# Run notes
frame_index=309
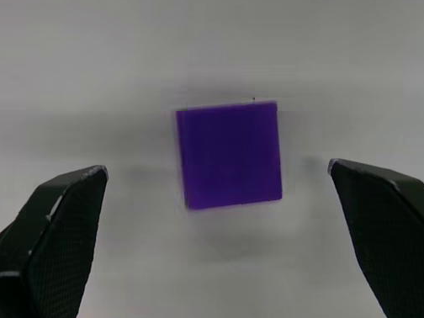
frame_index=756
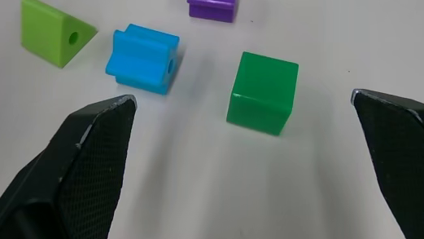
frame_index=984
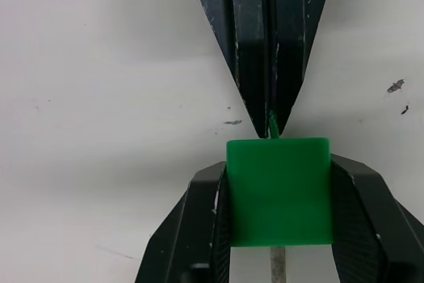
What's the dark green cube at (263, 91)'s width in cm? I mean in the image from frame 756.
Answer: 2.8
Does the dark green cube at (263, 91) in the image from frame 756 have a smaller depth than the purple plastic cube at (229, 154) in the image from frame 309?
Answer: no
